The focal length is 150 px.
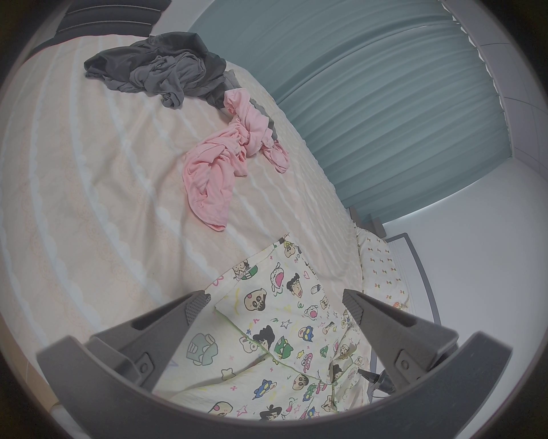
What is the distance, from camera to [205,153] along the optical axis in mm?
228

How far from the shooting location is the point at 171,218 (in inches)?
7.12

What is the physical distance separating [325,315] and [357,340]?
0.689 ft

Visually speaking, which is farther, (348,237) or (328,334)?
(348,237)

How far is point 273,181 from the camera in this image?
43.7 centimetres

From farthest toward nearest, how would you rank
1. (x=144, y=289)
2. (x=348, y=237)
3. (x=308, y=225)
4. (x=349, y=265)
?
(x=348, y=237) > (x=349, y=265) > (x=308, y=225) > (x=144, y=289)

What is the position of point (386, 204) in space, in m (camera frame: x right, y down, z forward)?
(1.265, -0.169, 1.397)

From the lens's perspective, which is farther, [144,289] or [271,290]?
[271,290]

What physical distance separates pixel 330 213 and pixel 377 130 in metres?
0.983

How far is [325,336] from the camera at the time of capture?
0.321 meters

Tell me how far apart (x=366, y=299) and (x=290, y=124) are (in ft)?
3.794

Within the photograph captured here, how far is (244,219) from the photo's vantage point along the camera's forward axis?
286 millimetres

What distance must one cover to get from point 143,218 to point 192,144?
0.176m

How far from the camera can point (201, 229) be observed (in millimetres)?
213

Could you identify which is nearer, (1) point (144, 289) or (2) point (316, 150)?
(1) point (144, 289)

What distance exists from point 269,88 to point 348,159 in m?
1.007

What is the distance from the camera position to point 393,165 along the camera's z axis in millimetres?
1116

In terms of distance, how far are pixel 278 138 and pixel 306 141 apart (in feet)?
2.673

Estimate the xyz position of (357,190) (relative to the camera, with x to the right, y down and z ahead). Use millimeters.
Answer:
(872, -294, 1378)

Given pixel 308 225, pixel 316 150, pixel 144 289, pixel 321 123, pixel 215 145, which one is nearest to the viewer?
pixel 144 289

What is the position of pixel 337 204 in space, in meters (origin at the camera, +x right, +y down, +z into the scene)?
(0.473, -0.107, 1.027)

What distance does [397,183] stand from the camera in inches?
47.58

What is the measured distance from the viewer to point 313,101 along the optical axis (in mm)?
1059
